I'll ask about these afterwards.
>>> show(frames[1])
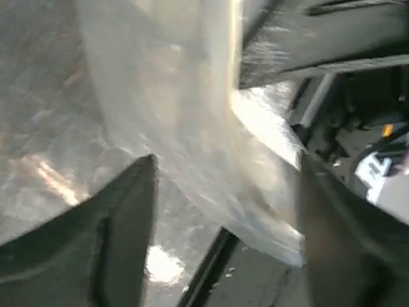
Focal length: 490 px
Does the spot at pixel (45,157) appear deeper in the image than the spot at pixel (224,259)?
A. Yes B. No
B
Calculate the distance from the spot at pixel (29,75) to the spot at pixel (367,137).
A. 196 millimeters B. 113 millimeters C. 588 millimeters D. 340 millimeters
D
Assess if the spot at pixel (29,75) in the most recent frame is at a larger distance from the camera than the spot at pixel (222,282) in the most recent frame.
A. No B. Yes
A
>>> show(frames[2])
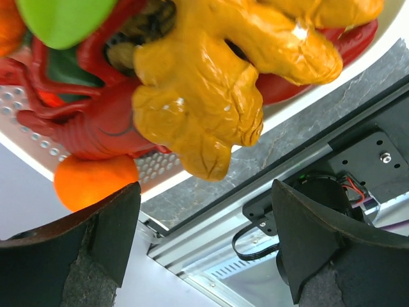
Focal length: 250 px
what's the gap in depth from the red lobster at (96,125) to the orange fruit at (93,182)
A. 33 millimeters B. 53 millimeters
A
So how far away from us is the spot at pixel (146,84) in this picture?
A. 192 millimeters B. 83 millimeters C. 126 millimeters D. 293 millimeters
C
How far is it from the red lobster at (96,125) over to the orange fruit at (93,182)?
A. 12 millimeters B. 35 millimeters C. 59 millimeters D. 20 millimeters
C
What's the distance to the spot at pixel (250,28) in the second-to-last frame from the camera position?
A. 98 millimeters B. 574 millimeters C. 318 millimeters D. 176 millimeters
D
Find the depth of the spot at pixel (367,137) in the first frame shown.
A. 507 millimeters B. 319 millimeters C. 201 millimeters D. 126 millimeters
A
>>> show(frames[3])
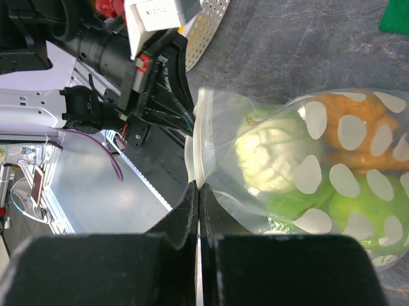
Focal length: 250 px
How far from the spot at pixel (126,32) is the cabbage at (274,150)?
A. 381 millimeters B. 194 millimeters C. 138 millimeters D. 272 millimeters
B
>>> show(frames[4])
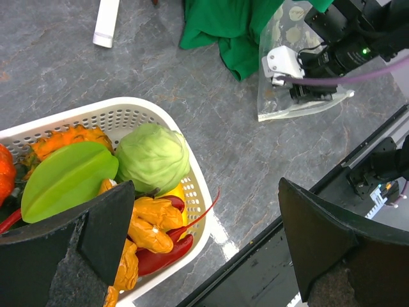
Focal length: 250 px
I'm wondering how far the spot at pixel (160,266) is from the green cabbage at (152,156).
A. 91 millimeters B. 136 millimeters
B
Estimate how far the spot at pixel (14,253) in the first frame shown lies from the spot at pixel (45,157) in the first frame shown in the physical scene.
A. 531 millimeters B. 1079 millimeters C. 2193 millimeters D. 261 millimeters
D
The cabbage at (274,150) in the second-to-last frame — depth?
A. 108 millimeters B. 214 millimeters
B
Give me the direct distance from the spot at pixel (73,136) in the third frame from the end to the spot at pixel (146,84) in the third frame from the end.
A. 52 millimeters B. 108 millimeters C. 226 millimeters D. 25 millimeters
B
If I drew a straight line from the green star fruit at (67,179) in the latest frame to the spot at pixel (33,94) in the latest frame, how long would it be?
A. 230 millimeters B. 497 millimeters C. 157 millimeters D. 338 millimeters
A
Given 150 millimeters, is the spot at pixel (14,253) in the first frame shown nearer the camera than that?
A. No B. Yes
B
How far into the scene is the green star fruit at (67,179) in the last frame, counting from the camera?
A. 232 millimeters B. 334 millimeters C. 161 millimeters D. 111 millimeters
A
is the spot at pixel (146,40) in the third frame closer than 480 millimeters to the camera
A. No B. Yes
B
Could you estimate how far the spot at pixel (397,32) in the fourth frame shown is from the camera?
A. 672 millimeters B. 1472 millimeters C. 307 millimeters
C
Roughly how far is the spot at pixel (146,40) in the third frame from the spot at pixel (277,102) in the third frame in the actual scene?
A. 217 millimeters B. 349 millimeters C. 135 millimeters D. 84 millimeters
A
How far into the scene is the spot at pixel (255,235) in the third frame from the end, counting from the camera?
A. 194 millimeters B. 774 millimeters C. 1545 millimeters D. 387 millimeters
D
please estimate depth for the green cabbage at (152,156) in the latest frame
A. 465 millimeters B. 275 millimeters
B
